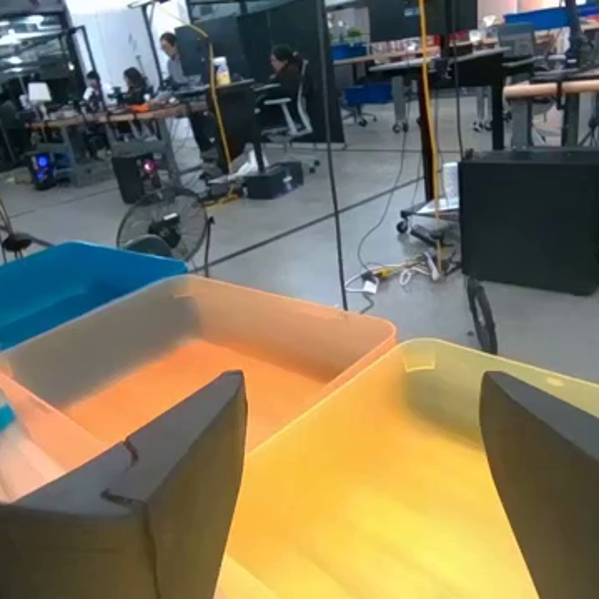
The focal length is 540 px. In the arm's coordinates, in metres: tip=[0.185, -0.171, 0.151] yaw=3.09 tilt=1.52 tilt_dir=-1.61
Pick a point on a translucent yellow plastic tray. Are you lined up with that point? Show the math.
Translucent yellow plastic tray: at (371, 518)
Going straight down, the gripper lands: below the picture
Gap right in the picture: about -0.001 m
Gap up in the picture: about 0.133 m
Picture right, in the arm's axes = (cos(yaw), sin(yaw)) = (cos(3.09), sin(3.09)) = (-0.999, 0.052)
Picture up, in the arm's axes = (-sin(yaw), cos(yaw)) = (-0.052, -0.999)
Move = gap right * picture right + gap up * picture up = -0.001 * (-0.999, 0.052) + 0.133 * (-0.052, -0.999) = (-0.006, -0.133) m
Goal = tip + move = (0.185, -0.171) + (-0.006, -0.133) = (0.179, -0.304) m
Distance to move = sqrt((-0.006)^2 + (-0.133)^2) = 0.133 m
Lined up (within 0.02 m)? 0.133 >= 0.02, so no
